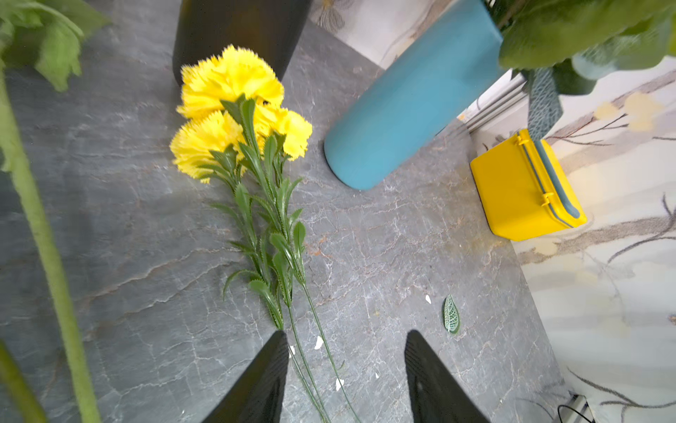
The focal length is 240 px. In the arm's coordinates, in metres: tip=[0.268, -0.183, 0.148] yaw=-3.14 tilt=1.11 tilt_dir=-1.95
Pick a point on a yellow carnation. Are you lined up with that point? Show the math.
Yellow carnation: at (212, 133)
Where the gripper would land if lowered straight down: (242, 347)
Offset right in the image ≈ -0.067 m
Offset up in the image ≈ 0.136 m
Image right, in the arm's axes = (cos(yaw), sin(yaw)) = (cos(-3.14), sin(-3.14)) = (-1.000, -0.002)
Image up, in the arm's axes = (-sin(yaw), cos(yaw)) = (0.002, -1.000)
Move = offset right * image right + offset up * image up = -0.067 * (-1.000, -0.002) + 0.136 * (0.002, -1.000) = (0.067, -0.136) m
New position = tip + move = (0.268, -0.183) + (0.067, -0.136) = (0.335, -0.319) m
Distance to move = sqrt(0.067^2 + (-0.136)^2) = 0.152 m
Lined up (within 0.02 m)? 0.152 >= 0.02, so no
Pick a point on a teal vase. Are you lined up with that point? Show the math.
Teal vase: at (447, 68)
Where the gripper would land if lowered straight down: (242, 347)
Offset right in the image ≈ 0.077 m
Offset up in the image ≈ 0.192 m
Image right, in the arm's axes = (cos(yaw), sin(yaw)) = (cos(-3.14), sin(-3.14)) = (-1.000, -0.002)
Image up, in the arm's axes = (-sin(yaw), cos(yaw)) = (0.002, -1.000)
Move = offset right * image right + offset up * image up = 0.077 * (-1.000, -0.002) + 0.192 * (0.002, -1.000) = (-0.077, -0.192) m
New position = tip + move = (0.268, -0.183) + (-0.077, -0.192) = (0.191, -0.375) m
Distance to move = sqrt((-0.077)^2 + (-0.192)^2) = 0.207 m
Lined up (within 0.02 m)? 0.207 >= 0.02, so no
